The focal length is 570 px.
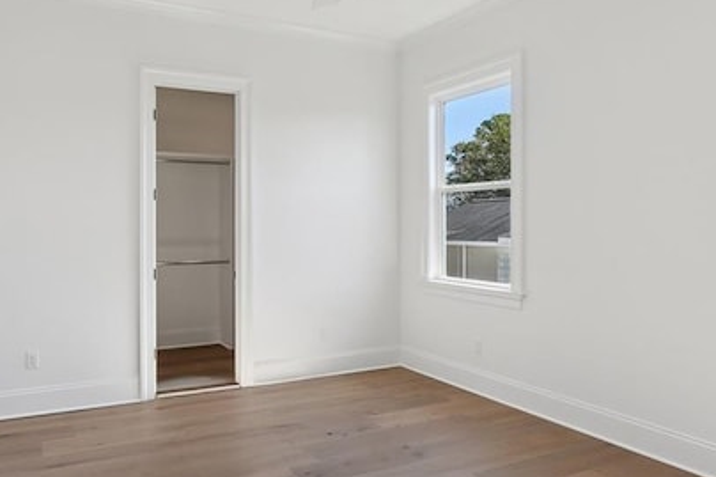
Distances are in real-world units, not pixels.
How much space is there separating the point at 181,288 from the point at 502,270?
10.4 ft

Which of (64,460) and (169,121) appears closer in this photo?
(64,460)

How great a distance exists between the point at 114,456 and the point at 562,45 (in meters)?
3.57

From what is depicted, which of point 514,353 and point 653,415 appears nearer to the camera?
point 653,415

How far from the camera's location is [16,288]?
3.42 meters

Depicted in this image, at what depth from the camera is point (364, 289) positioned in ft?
16.2

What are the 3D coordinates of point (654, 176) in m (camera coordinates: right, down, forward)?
(1.55, -0.33, 3.26)

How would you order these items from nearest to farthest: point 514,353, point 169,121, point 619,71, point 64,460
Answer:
point 64,460
point 619,71
point 514,353
point 169,121

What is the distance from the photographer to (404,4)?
163 inches

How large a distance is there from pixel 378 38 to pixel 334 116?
2.57ft

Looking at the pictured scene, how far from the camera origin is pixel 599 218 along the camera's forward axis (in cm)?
354

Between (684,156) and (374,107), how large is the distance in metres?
2.47

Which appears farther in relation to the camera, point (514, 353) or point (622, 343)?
point (514, 353)

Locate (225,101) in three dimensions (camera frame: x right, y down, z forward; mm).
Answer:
(-1370, -1406, 5693)

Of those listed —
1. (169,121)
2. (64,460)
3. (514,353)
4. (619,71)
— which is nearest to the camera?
(64,460)

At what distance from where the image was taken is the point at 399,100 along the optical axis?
508cm

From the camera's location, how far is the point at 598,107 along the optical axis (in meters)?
3.52

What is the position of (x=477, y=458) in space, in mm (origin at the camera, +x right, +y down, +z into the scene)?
(612, 1161, 3168)

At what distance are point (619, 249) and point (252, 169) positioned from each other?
2503 mm

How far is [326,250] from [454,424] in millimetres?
1712

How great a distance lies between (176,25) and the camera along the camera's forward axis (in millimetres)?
3964

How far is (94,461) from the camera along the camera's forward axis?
9.42 ft

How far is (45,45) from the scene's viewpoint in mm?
3472
